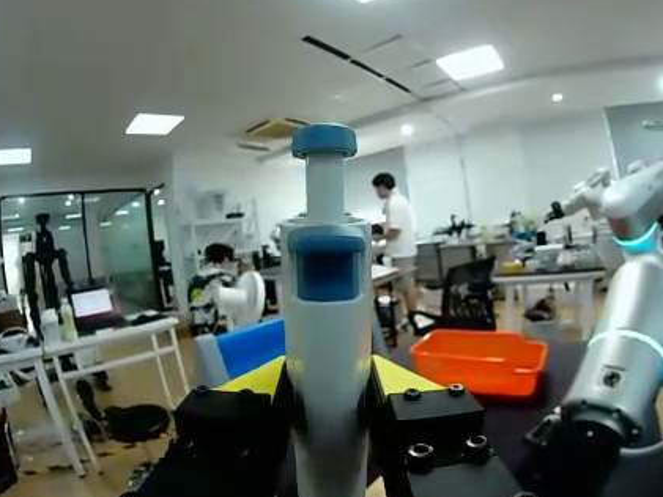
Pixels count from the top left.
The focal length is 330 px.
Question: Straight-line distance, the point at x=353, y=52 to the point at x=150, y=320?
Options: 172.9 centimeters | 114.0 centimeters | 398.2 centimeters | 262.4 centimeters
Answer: 262.4 centimeters

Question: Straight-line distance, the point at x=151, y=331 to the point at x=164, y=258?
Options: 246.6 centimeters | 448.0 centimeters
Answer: 448.0 centimeters

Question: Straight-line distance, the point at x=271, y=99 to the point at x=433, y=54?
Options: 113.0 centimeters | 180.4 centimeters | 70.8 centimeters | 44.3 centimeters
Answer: 180.4 centimeters

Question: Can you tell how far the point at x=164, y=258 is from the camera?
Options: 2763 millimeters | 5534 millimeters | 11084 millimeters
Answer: 5534 millimeters

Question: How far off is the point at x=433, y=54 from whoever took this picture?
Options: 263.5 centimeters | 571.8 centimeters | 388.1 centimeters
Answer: 263.5 centimeters

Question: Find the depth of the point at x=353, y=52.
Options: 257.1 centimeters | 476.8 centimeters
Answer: 257.1 centimeters

